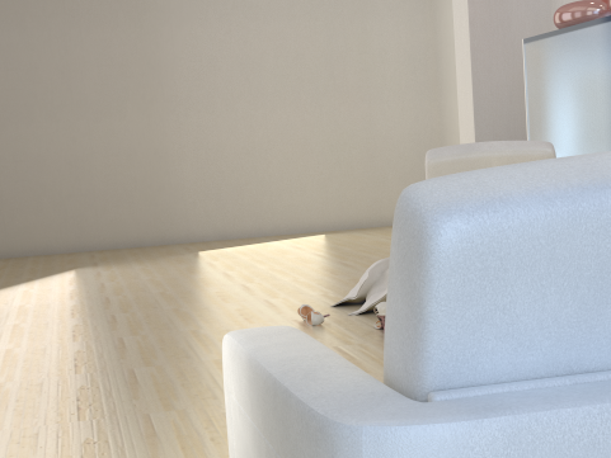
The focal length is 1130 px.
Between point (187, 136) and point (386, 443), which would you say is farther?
point (187, 136)

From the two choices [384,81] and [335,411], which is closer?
[335,411]

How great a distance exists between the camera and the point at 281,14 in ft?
38.4

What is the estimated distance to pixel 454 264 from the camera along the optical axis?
4.36 ft

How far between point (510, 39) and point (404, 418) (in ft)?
26.6

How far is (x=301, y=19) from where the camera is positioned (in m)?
11.7

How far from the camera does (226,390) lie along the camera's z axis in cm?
206

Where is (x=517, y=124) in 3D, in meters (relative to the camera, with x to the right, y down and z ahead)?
(1.72, -0.84, 9.10)

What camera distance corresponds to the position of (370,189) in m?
12.0

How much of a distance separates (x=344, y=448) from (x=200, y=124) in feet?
34.3

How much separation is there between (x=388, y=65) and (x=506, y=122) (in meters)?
3.11

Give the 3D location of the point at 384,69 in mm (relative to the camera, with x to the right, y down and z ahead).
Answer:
(835, -1691, 11954)

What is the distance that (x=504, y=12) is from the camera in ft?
29.6

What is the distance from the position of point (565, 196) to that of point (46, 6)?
1048cm

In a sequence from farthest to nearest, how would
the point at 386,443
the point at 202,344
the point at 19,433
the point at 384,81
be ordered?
1. the point at 384,81
2. the point at 202,344
3. the point at 19,433
4. the point at 386,443

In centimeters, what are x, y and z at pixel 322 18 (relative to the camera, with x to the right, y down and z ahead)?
(17, -219, 1178)

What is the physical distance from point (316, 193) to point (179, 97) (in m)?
1.74

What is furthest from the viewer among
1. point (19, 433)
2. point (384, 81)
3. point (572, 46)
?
point (384, 81)

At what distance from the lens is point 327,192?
11.9 meters

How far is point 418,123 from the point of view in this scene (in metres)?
12.1

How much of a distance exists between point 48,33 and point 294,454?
33.8ft

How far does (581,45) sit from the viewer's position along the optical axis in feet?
23.4

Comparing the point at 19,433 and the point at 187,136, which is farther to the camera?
the point at 187,136
